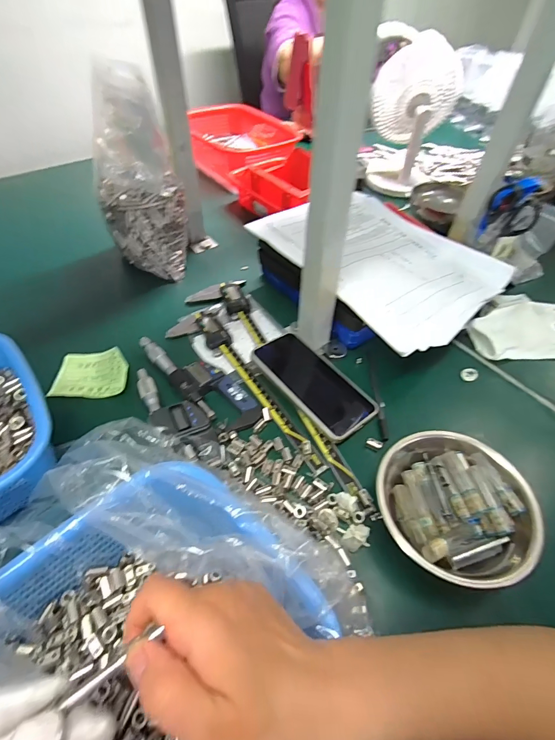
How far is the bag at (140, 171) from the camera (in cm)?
51.0
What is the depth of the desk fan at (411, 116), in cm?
74.8
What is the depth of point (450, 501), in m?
0.290
